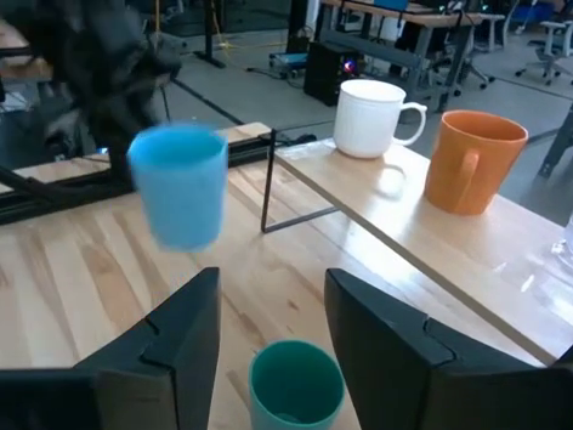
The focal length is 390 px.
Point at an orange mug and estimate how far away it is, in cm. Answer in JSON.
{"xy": [475, 165], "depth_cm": 40.1}
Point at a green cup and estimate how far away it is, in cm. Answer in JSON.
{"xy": [298, 383], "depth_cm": 35.9}
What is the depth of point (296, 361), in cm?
35.2
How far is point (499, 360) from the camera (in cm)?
6.2
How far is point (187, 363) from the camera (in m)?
0.060
